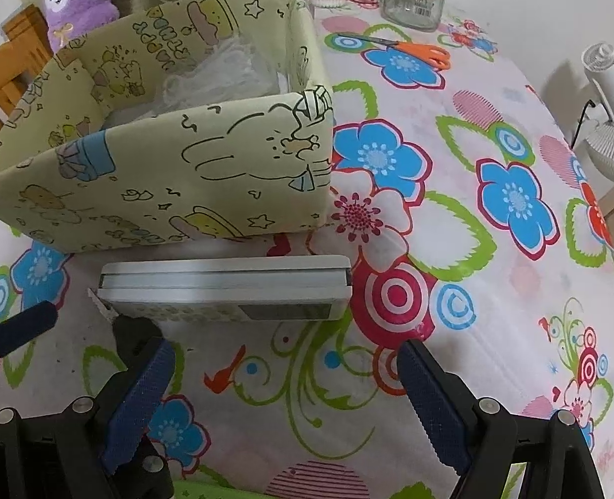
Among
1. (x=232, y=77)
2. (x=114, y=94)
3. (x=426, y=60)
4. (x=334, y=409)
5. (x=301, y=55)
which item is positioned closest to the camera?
(x=301, y=55)

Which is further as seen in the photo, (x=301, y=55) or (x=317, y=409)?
(x=317, y=409)

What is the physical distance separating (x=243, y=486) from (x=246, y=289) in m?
0.107

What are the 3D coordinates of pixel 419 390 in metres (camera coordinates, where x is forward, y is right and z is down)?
(0.092, 0.039, 0.048)

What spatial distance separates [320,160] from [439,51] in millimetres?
285

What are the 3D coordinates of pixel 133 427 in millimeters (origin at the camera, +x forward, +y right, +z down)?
(68, -50, 52)

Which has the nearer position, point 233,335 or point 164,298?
point 164,298

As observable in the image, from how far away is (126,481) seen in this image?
6.5 centimetres

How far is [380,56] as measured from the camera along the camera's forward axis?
10.25 inches

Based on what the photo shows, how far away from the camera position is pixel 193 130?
94mm

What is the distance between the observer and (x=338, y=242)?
0.582 ft

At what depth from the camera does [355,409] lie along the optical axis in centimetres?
14.0

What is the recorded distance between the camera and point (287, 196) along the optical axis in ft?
0.453

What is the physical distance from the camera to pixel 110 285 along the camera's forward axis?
12.6cm

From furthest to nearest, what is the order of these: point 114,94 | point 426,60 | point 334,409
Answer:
point 426,60
point 114,94
point 334,409

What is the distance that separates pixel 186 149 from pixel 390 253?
12.3 centimetres

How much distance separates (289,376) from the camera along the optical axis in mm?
147

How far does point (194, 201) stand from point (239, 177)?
0.028 m

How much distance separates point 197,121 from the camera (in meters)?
0.091

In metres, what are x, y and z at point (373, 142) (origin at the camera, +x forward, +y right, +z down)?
(0.209, 0.049, -0.077)

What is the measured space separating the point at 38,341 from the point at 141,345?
0.102 m

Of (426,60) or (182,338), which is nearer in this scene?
(182,338)

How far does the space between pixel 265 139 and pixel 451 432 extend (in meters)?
0.111
